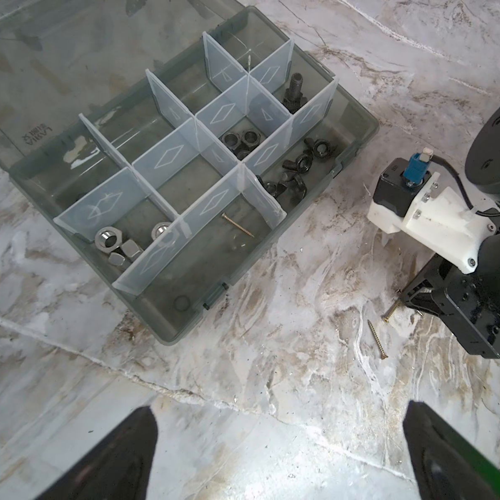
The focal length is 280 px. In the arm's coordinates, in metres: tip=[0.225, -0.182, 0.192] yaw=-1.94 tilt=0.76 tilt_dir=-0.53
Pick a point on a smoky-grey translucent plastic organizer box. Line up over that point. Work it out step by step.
Smoky-grey translucent plastic organizer box: at (31, 73)
Where the gripper would land: (251, 376)
Offset right in the picture ~ -0.249 m
Offset up in the picture ~ 0.300 m
Picture right, in the arm's axes = (cos(yaw), sin(yaw)) = (cos(-1.94), sin(-1.94)) = (-0.361, -0.933)
Picture up, in the arm's axes = (-sin(yaw), cos(yaw)) = (0.933, -0.361)
Move = offset right * picture right + offset up * picture up = -0.249 * (-0.361, -0.933) + 0.300 * (0.933, -0.361) = (0.370, 0.124) m
New position = tip + move = (0.225, -0.182) + (0.370, 0.124) = (0.595, -0.058) m
Length of the move = sqrt(0.370**2 + 0.124**2) = 0.390 m
Lined up before moving (within 0.02 m)? 0.390 >= 0.02, so no
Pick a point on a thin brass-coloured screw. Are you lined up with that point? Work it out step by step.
Thin brass-coloured screw: at (238, 226)
Where the gripper would land: (251, 376)
Offset right in the picture ~ -0.018 m
Offset up in the picture ~ 0.141 m
Picture right, in the arm's axes = (cos(yaw), sin(yaw)) = (cos(-1.94), sin(-1.94)) = (-0.361, -0.933)
Picture up, in the arm's axes = (-sin(yaw), cos(yaw)) = (0.933, -0.361)
Move = offset right * picture right + offset up * picture up = -0.018 * (-0.361, -0.933) + 0.141 * (0.933, -0.361) = (0.138, -0.034) m
New position = tip + move = (0.225, -0.182) + (0.138, -0.034) = (0.363, -0.216) m
Length of the move = sqrt(0.138**2 + (-0.034)**2) = 0.142 m
Lined up (within 0.02 m)? 0.142 >= 0.02, so no
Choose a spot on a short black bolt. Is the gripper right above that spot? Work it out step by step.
Short black bolt: at (292, 93)
Where the gripper would land: (251, 376)
Offset right in the picture ~ 0.040 m
Offset up in the picture ~ 0.293 m
Picture right, in the arm's axes = (cos(yaw), sin(yaw)) = (cos(-1.94), sin(-1.94)) = (-0.361, -0.933)
Picture up, in the arm's axes = (-sin(yaw), cos(yaw)) = (0.933, -0.361)
Move = offset right * picture right + offset up * picture up = 0.040 * (-0.361, -0.933) + 0.293 * (0.933, -0.361) = (0.259, -0.143) m
New position = tip + move = (0.225, -0.182) + (0.259, -0.143) = (0.484, -0.325) m
Length of the move = sqrt(0.259**2 + (-0.143)**2) = 0.296 m
Lined up (within 0.02 m)? 0.296 >= 0.02, so no
